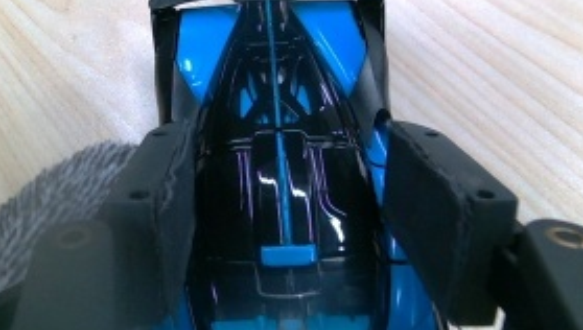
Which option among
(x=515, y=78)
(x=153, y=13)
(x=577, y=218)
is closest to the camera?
(x=153, y=13)

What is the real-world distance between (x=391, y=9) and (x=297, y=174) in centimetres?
11.0

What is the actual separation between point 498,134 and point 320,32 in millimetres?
73

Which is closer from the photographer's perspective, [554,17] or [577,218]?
[577,218]

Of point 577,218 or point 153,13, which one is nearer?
point 153,13

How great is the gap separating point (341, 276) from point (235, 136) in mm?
34

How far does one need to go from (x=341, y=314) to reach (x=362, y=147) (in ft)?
0.109

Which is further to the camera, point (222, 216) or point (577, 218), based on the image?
point (577, 218)

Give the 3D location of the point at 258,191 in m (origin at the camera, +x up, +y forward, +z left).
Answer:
(-0.005, 0.088, 0.007)

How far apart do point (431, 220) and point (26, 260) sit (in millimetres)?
69

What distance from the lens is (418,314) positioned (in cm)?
8.7

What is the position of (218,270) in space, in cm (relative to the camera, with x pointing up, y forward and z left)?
(-1.9, 8.5, 1.4)

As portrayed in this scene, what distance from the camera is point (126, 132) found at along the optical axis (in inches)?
5.61

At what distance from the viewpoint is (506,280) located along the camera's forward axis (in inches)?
2.82

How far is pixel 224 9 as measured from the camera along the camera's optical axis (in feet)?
0.399

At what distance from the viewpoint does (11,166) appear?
5.32 inches

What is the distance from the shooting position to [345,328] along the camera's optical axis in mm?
85

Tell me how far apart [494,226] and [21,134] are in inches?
5.42

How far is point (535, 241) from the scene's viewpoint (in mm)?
67

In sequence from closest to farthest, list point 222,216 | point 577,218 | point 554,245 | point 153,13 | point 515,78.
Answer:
point 554,245 → point 222,216 → point 153,13 → point 577,218 → point 515,78

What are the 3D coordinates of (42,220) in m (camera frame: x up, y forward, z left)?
(-0.010, 0.078, 0.045)

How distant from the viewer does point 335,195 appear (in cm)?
8.9

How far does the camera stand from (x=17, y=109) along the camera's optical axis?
14.4 cm
